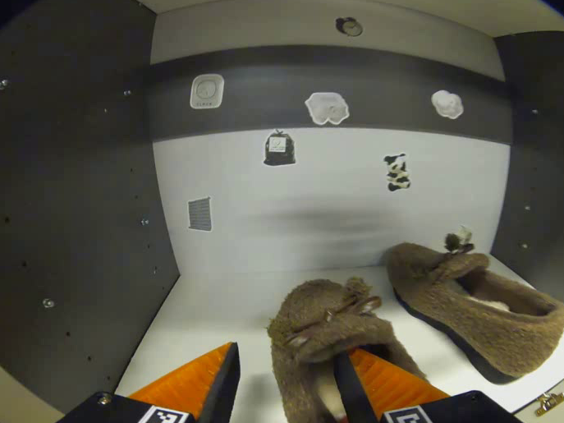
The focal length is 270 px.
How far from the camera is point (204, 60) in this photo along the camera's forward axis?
0.245 meters

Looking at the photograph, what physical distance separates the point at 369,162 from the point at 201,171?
194mm

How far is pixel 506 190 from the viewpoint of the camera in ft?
0.957

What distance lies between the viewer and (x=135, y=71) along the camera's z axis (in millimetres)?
216

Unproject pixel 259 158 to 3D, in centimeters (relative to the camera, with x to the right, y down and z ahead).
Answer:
(-2.5, -6.7, 28.9)

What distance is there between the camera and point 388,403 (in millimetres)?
69

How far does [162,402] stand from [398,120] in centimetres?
34.3

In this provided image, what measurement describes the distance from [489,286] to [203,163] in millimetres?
338

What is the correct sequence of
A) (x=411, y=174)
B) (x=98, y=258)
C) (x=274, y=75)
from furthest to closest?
1. (x=411, y=174)
2. (x=274, y=75)
3. (x=98, y=258)

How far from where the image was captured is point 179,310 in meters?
0.268

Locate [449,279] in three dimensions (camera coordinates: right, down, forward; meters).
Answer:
(0.151, 0.066, 0.195)

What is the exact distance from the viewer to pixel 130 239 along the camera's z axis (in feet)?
0.755

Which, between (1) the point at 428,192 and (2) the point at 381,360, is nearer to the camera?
(2) the point at 381,360

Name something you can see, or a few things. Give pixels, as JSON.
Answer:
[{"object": "shoe cabinet", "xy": [32, 209]}]

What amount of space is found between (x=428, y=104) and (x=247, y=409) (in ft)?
1.299

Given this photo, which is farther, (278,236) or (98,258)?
(278,236)

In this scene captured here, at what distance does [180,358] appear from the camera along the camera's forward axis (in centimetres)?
19.4

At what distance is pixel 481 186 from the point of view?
296 mm
